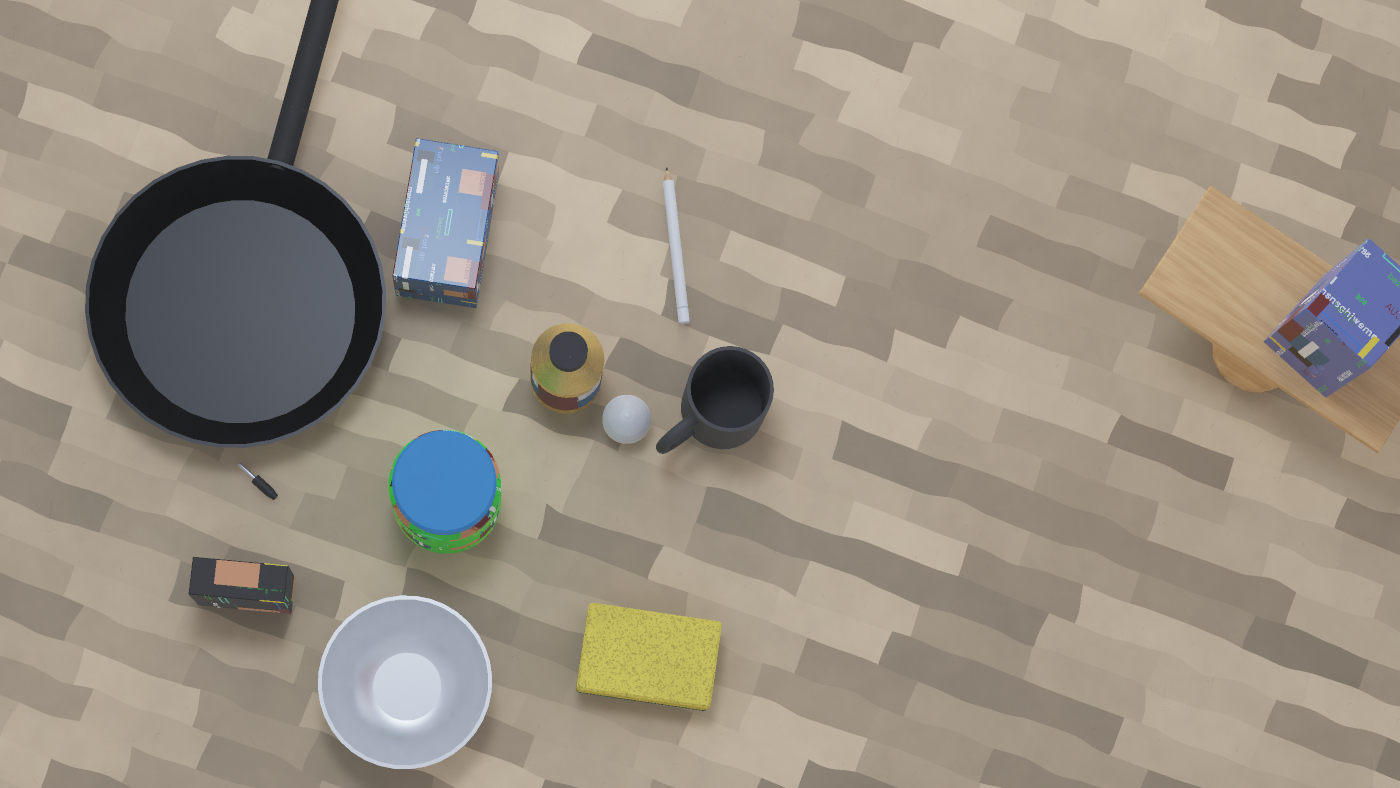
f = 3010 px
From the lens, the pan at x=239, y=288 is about 2.45m away.
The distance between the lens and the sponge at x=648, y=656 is 2.39m.
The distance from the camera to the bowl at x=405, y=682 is 2.41m.
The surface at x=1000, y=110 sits 2.52m from the camera.
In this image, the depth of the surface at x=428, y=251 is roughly 2.40m.
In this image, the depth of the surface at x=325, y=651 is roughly 2.36m.
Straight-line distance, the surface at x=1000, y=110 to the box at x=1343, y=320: 0.41m.
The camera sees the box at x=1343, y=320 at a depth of 2.24m.
